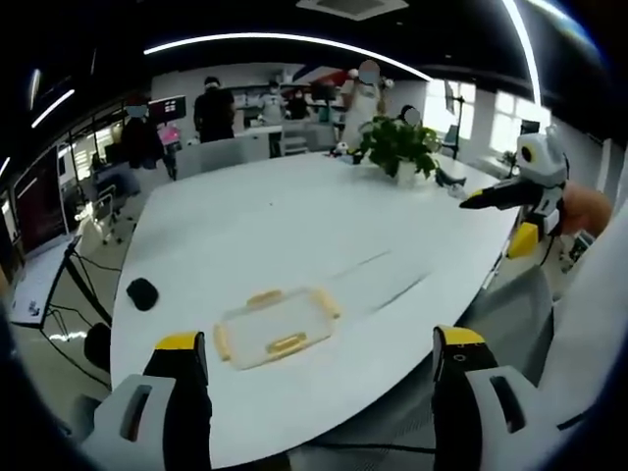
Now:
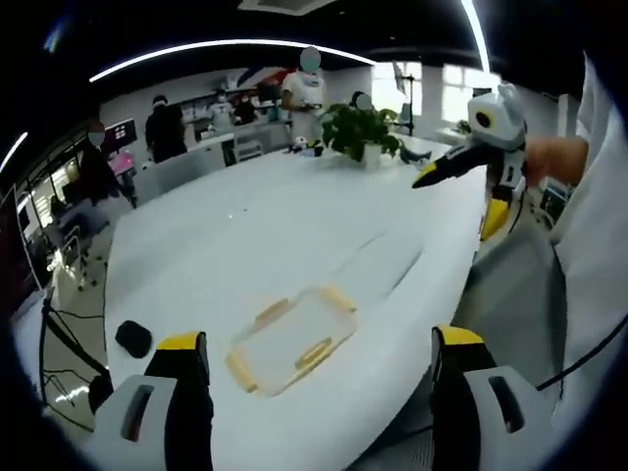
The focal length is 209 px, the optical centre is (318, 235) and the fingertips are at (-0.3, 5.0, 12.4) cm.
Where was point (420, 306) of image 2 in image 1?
[403, 329]
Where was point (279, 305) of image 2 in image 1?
[271, 294]
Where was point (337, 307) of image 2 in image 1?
[321, 310]
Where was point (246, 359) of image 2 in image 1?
[229, 334]
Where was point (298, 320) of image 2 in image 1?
[284, 313]
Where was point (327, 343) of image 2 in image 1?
[300, 338]
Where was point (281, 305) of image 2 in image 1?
[272, 295]
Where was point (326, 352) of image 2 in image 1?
[299, 346]
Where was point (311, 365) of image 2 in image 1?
[283, 353]
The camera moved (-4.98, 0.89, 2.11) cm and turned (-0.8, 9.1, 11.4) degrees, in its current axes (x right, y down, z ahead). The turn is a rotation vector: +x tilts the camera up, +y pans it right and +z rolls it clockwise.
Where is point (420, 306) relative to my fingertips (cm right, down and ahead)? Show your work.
Same point in image 1: (403, 329)
Lens distortion: noticeable, but triangulation still works here
With the camera's turn undone = (403, 329) rotated by (0.8, -9.1, -11.4) degrees = (381, 306)
Shift in x = 381 − 420 = -39 px
Pixels from centre = 381 − 318 = 63 px
Depth = (focal length × move right − pixels from centre × move ahead) / shift = (209 × (-4.98) − 63 × 2.11) / (-39) = (-1040.82 − 132.93) / (-39) = -1173.75 / (-39) = 30.1 cm
Right of the camera ≈ 16.8 cm
Down from the camera ≈ 11.6 cm
Offset = (right, down, depth) − fingertips = (16.8, 11.6, 30.1) − (-0.3, 5.0, 12.4) = (17.1, 6.6, 17.7) cm
Between the fingers? no
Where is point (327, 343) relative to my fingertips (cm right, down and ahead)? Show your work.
Same point in image 1: (300, 338)
Lens distortion: small
With the camera's turn undone = (300, 338) rotated by (0.8, -9.1, -11.4) degrees = (287, 341)
Shift in x = 287 − 327 = -40 px
Pixels from centre = 287 − 318 = -31 px
Depth = (focal length × move right − pixels from centre × move ahead) / shift = (209 × (-4.98) − (-31) × 2.11) / (-40) = (-1040.82 − (-65.41)) / (-40) = -975.41 / (-40) = 24.4 cm
Right of the camera ≈ 1.1 cm
Down from the camera ≈ 14.0 cm
Offset = (right, down, depth) − fingertips = (1.1, 14.0, 24.4) − (-0.3, 5.0, 12.4) = (1.4, 9.0, 12.0) cm
Between the fingers? no
